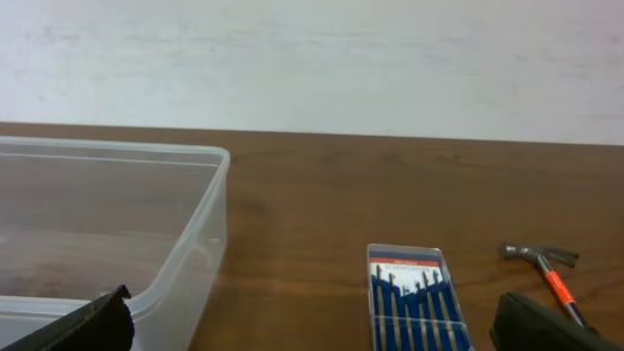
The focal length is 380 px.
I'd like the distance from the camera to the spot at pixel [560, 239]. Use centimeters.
It's about 40 centimeters away.
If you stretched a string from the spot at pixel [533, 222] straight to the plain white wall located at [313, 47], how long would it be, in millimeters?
~371 millimeters
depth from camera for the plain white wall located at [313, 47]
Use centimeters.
Depth: 56 centimeters.
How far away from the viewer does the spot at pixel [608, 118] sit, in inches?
Around 24 inches.
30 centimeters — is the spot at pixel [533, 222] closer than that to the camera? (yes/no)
No.
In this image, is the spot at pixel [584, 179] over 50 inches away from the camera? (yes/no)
No.
